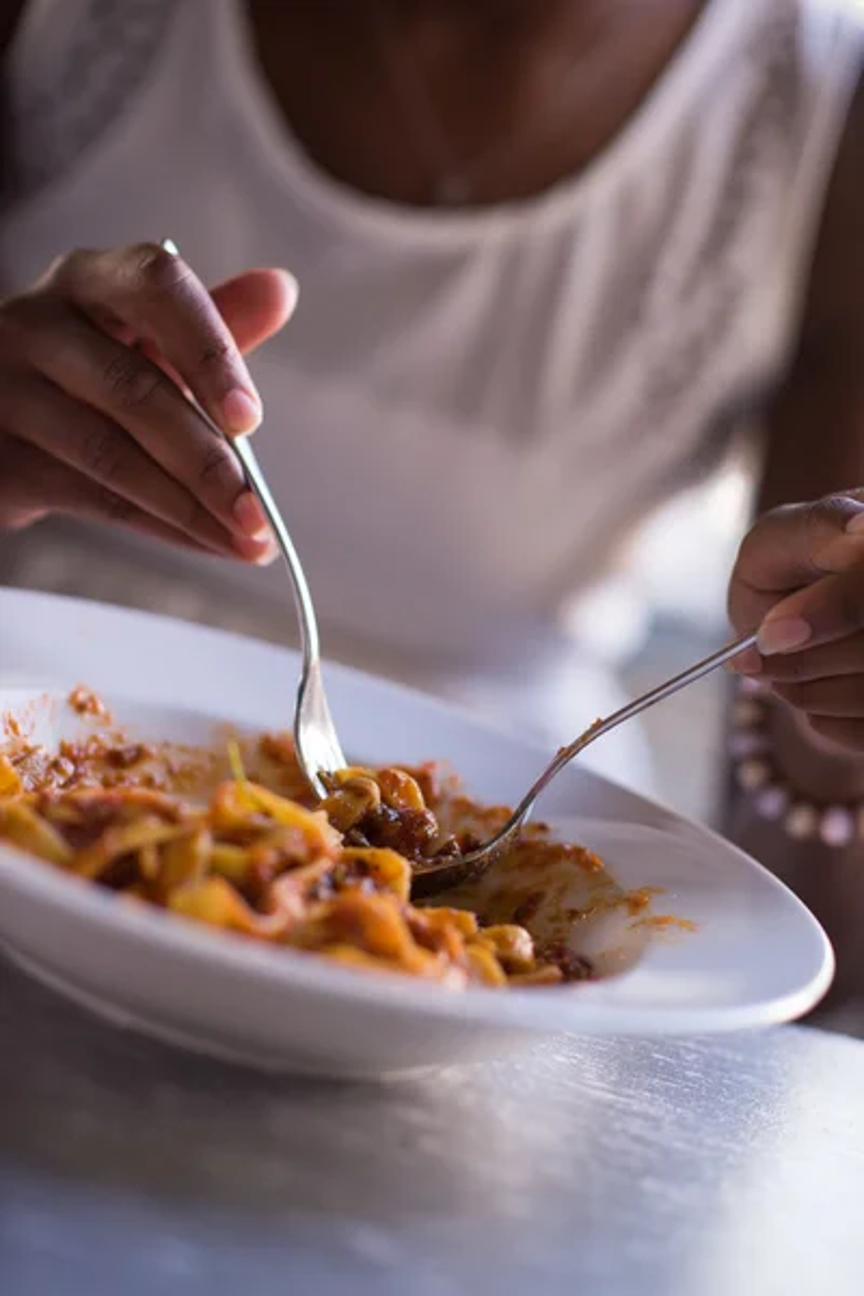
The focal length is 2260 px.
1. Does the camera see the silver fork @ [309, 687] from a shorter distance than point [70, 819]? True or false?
False.
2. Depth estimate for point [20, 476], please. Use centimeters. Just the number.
71.3
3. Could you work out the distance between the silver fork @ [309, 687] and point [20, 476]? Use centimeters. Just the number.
12.4
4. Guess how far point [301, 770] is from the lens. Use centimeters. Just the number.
65.8
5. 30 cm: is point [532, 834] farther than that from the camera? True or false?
True.
